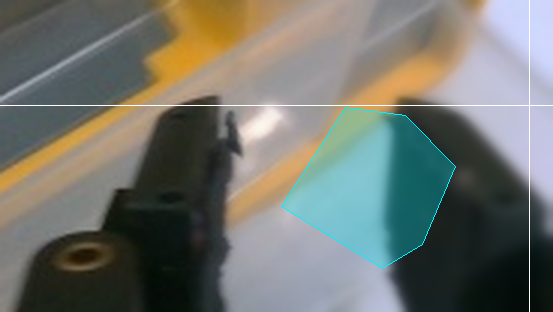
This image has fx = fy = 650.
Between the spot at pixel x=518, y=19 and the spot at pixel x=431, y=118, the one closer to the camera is the spot at pixel x=431, y=118.
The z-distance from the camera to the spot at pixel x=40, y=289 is 7 centimeters.
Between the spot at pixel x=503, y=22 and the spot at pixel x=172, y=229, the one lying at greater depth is the spot at pixel x=503, y=22.
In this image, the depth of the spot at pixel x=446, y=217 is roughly 9 centimeters.
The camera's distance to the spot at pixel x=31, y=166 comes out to 18 centimeters.
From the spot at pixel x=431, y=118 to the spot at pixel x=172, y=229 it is 5 centimeters.
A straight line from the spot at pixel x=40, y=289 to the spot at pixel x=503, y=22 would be 36 centimeters long.
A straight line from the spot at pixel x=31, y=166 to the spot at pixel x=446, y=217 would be 13 centimeters long.
